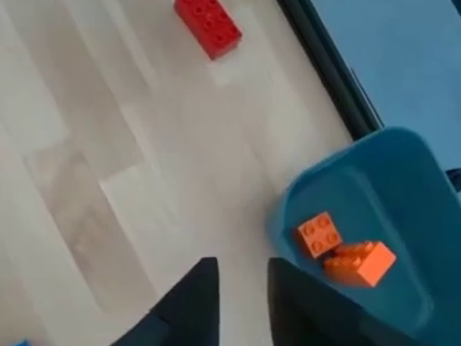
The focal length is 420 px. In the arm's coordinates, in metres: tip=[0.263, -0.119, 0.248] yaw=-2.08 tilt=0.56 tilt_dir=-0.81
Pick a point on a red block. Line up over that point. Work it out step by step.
Red block: pixel (202, 12)
Where the gripper would land: (149, 289)
Gap right in the picture: about 0.039 m
Gap up in the picture: about 0.250 m
Picture right, in the arm's axes = (cos(yaw), sin(yaw)) = (cos(-2.08), sin(-2.08)) = (-0.487, -0.873)
Picture up, in the arm's axes = (-sin(yaw), cos(yaw)) = (0.873, -0.487)
Move = gap right * picture right + gap up * picture up = 0.039 * (-0.487, -0.873) + 0.250 * (0.873, -0.487) = (0.199, -0.156) m
New position = tip + move = (0.263, -0.119) + (0.199, -0.156) = (0.462, -0.275) m
Distance to move = sqrt(0.199^2 + (-0.156)^2) = 0.253 m
Lined up to begin with (within 0.02 m)? 0.253 >= 0.02, so no
